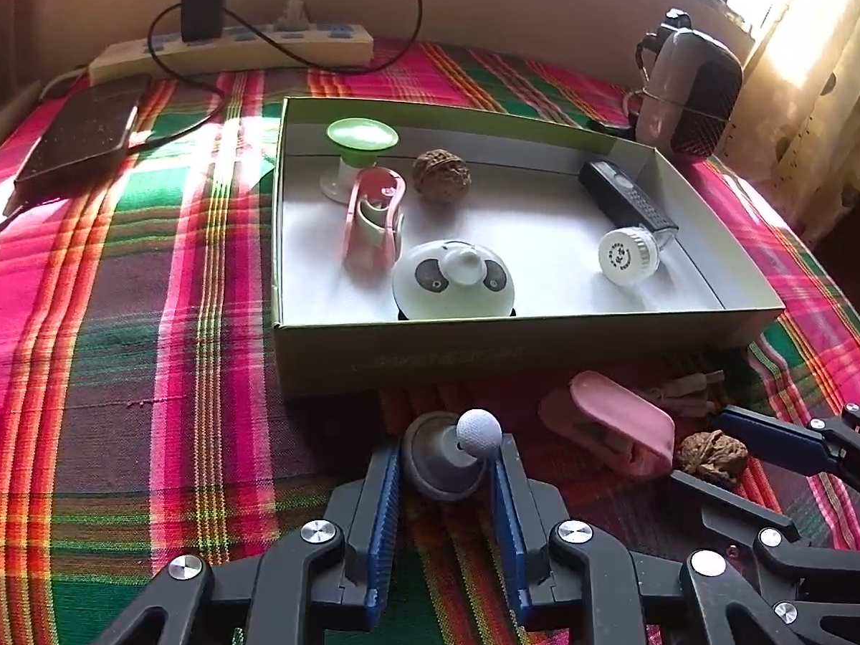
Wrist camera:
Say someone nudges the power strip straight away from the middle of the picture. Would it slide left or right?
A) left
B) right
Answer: A) left
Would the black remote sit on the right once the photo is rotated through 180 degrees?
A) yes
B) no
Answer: B) no
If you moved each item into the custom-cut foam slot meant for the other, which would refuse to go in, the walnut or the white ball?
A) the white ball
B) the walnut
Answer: B) the walnut
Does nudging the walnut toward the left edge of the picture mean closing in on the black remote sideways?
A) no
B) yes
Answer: A) no
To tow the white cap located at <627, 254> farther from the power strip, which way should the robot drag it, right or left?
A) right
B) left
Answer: A) right
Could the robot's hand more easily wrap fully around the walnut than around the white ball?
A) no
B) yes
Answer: A) no
